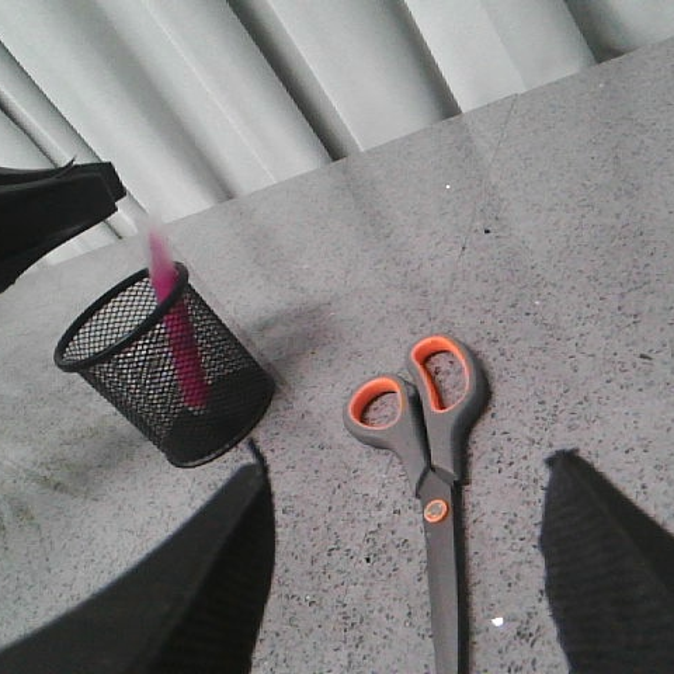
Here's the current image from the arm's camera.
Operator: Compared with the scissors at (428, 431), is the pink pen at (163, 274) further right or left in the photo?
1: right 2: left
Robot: 2: left
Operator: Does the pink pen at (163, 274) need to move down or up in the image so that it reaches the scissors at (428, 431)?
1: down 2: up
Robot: 1: down
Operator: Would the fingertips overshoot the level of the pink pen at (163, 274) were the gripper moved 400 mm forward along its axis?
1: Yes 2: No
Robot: 1: Yes
